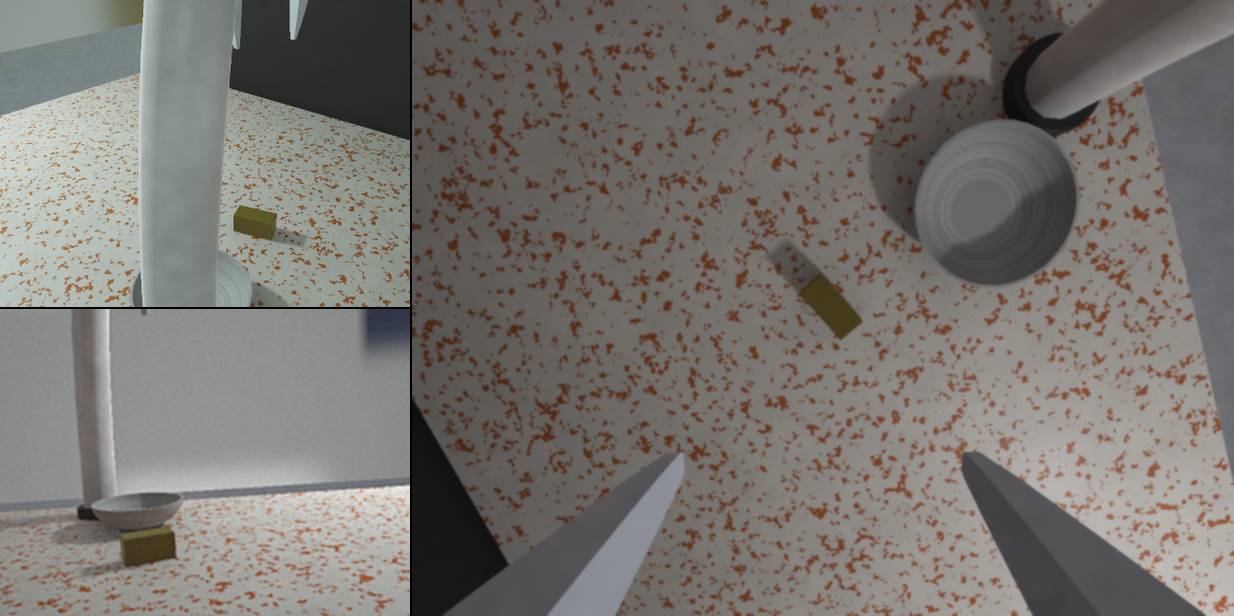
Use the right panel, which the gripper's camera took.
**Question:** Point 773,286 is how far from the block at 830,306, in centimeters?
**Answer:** 7.3

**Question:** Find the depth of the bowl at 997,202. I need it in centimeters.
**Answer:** 39.4

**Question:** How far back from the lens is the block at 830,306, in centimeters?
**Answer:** 38.2

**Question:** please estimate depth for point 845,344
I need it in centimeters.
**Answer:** 42.3

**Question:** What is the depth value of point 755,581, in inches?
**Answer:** 18.6

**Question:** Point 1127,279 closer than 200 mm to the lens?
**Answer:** no

